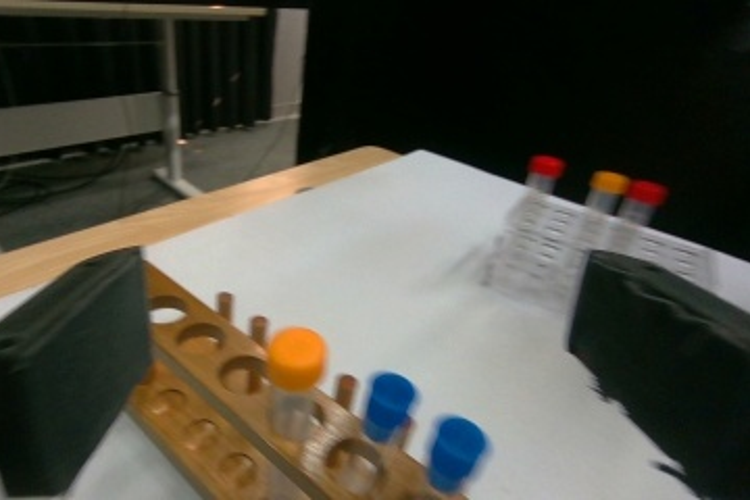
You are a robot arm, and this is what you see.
Q: the orange cap located at (296, 348), width
(in m) Roughly is fine. Leave out the unit.
A: 0.02
Q: I need to know which of the orange cap located at (296, 348) and the wooden tube rack located at (217, 432) is farther from the camera.
A: wooden tube rack
Q: Report the point-to-point distance between the orange cap located at (296, 348) and the wooden tube rack located at (217, 432). (in m) Roughly is fine. Leave out the unit.
A: 0.13
